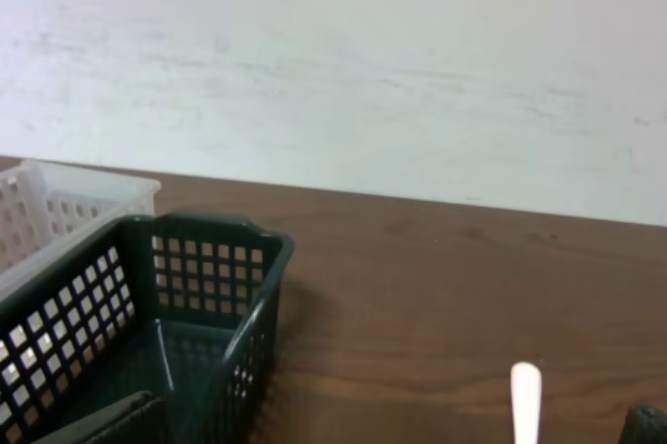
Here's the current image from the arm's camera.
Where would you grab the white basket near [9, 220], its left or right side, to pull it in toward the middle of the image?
right

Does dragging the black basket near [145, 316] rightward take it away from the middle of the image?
no

